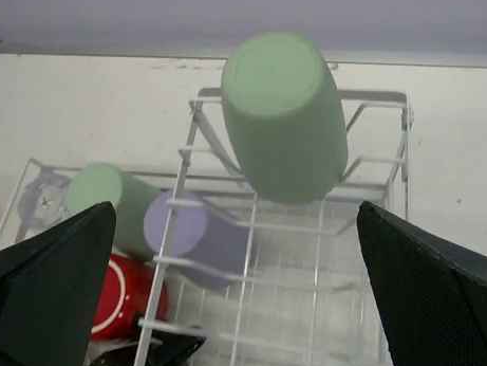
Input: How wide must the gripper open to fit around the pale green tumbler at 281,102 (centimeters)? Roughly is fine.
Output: 6 cm
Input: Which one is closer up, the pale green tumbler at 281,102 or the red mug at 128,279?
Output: the pale green tumbler
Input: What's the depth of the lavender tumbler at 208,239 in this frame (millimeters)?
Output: 355 mm
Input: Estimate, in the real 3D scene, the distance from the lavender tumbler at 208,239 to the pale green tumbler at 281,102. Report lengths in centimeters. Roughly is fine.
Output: 19 cm
